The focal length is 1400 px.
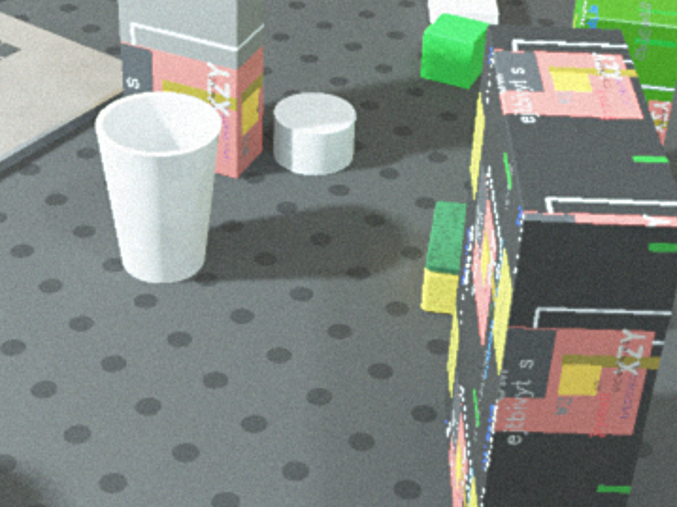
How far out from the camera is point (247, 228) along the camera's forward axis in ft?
2.827

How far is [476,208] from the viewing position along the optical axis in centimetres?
63.0

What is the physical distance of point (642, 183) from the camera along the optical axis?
0.511 metres

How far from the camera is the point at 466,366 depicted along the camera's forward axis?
64.5 cm

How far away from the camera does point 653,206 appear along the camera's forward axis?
1.638ft

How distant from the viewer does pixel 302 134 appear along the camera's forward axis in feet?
2.944

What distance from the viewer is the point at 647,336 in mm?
521

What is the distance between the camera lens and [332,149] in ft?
2.974

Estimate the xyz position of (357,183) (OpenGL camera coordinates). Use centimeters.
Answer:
(1.2, 4.5, -90.8)

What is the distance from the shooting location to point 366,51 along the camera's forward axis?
3.466 ft
